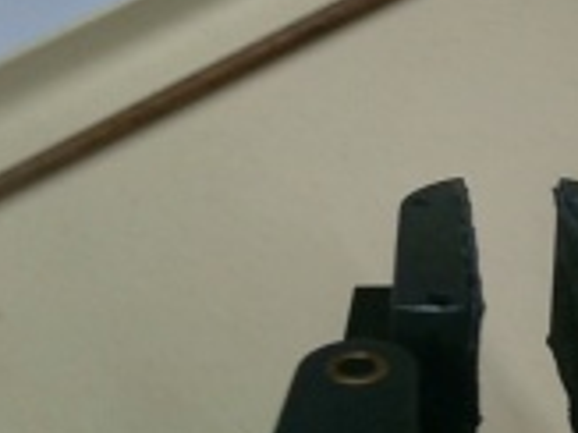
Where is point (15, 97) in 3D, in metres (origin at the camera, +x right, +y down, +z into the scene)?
(-0.068, -0.031, 0.214)

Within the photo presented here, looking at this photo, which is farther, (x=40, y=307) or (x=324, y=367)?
(x=40, y=307)

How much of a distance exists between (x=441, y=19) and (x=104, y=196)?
0.094 m

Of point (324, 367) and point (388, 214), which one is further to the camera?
point (388, 214)

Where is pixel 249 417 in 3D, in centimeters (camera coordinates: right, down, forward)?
(-0.7, 4.0, 16.1)

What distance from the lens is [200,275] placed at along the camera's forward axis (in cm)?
17.9

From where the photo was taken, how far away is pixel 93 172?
0.200 meters

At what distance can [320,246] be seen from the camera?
17.4 cm

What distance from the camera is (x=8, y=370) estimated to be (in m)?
0.181

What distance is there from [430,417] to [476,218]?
0.320 feet

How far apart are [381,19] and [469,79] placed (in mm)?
31

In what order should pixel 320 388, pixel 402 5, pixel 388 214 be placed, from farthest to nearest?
pixel 402 5 → pixel 388 214 → pixel 320 388

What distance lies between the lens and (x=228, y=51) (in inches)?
8.18

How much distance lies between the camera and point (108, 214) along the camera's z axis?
0.193 metres

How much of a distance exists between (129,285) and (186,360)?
2.4 cm

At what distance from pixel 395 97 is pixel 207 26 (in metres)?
0.058

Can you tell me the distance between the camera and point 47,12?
0.765 feet

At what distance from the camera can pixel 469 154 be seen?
0.574 ft

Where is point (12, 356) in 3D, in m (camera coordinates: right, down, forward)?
(-0.058, 0.030, 0.182)

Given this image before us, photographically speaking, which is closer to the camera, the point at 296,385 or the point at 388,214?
the point at 296,385

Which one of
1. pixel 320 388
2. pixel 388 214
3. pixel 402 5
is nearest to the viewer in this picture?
pixel 320 388

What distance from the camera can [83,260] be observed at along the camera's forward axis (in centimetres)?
18.9

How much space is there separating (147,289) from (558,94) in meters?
0.105
